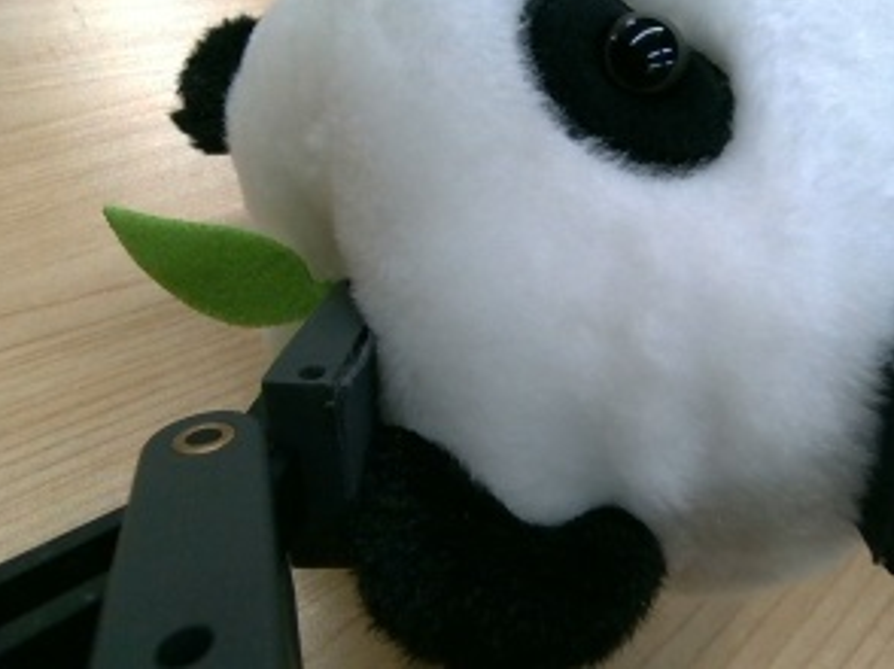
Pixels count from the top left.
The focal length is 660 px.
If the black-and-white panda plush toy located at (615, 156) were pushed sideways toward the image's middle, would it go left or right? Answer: left
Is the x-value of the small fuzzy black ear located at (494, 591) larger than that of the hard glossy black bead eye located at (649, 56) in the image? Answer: no
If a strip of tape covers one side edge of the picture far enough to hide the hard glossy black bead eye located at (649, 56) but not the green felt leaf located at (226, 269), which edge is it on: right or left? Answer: right
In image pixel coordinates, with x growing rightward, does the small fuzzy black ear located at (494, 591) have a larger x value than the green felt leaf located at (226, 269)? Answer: yes
